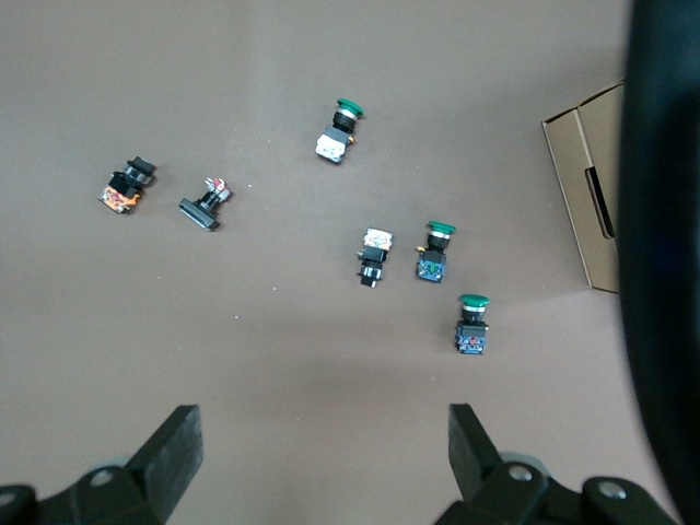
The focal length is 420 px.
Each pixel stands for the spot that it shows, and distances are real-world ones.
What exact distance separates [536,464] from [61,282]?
0.72 metres

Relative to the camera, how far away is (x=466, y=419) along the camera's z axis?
0.14 meters

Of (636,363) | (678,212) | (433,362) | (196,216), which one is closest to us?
(678,212)

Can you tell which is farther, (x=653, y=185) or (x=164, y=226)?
(x=164, y=226)

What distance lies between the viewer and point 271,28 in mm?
560

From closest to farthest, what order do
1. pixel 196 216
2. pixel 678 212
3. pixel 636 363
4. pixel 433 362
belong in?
pixel 678 212 < pixel 636 363 < pixel 196 216 < pixel 433 362

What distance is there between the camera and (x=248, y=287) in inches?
23.06

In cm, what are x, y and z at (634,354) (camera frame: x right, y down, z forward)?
(15.7, 5.1, 23.4)

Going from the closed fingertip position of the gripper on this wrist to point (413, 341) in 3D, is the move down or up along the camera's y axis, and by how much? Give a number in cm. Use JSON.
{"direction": "down", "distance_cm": 4.8}

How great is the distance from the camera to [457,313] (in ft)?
1.93

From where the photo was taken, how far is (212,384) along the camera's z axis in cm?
59.6

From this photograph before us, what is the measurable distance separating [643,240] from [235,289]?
485 millimetres

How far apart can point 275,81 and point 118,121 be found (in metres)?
0.22

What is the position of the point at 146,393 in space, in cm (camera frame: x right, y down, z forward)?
(-29.4, 18.3, 59.8)

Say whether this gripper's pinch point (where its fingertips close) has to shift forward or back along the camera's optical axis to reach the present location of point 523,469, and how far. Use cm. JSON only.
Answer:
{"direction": "back", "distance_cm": 6.0}

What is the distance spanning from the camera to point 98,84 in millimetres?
565

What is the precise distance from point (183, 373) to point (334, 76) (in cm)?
46.1

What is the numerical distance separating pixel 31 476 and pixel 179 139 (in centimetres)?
53.0

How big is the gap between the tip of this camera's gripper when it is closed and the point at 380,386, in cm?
45.0

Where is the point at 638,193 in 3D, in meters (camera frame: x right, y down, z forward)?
(0.150, -0.037, 0.221)

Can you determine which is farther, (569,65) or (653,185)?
(569,65)

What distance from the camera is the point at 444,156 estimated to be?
1.878ft

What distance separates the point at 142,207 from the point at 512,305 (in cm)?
52.8

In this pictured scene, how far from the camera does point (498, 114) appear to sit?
56.8 centimetres

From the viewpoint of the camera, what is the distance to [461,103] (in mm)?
567

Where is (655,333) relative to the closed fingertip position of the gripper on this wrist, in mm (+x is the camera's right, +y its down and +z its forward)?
(171, -23, 58)
